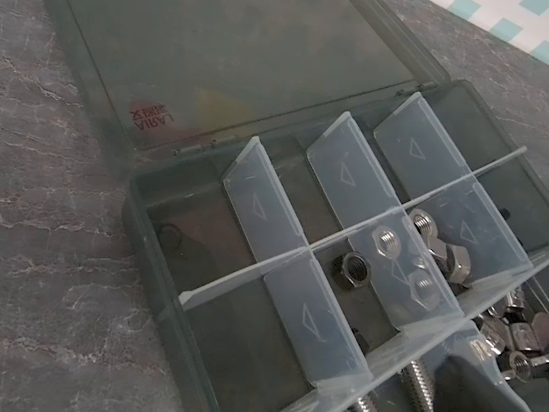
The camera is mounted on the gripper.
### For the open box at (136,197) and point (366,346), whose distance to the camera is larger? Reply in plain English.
Point (366,346) is deeper.

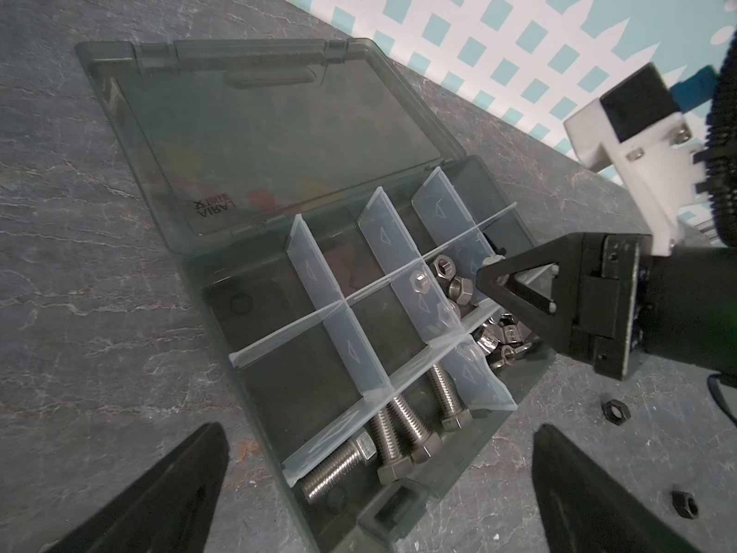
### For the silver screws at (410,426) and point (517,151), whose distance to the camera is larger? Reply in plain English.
Point (517,151) is deeper.

